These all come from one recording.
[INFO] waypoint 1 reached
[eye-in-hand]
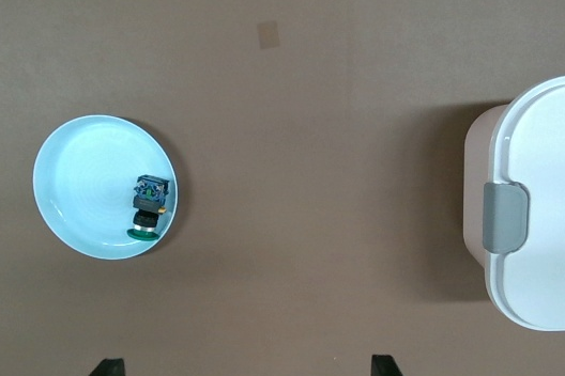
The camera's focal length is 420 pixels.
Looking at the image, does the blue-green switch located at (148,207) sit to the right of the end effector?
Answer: no
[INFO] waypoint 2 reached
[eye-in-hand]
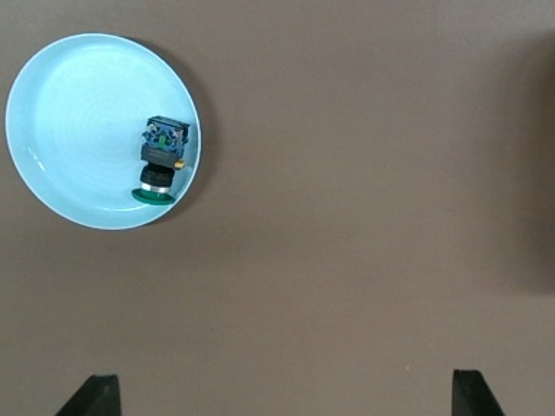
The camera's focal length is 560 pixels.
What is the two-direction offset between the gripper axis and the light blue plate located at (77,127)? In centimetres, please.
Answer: 22.8 cm to the left, 7.1 cm up
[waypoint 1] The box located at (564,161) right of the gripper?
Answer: yes
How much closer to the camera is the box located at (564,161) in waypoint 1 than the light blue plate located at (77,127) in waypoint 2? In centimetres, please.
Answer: 18.3 cm
